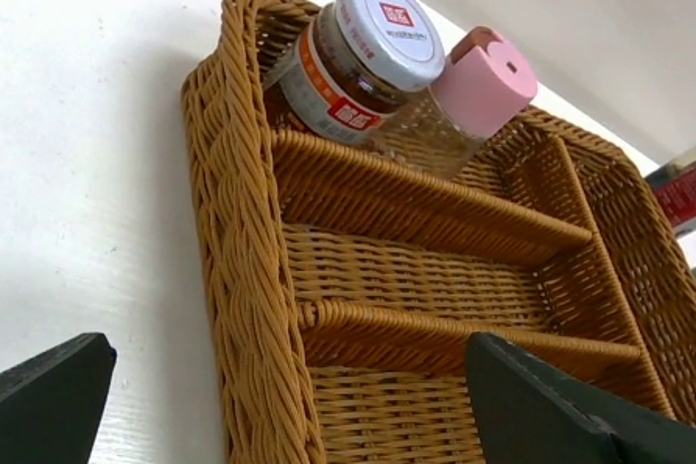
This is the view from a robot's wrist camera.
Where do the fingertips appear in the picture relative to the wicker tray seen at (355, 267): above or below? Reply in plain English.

In the picture, the fingertips are below the wicker tray seen at (355, 267).

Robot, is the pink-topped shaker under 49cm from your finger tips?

yes

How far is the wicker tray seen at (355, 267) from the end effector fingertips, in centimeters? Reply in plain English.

From the fingertips, the distance to the wicker tray comes to 19.0cm.

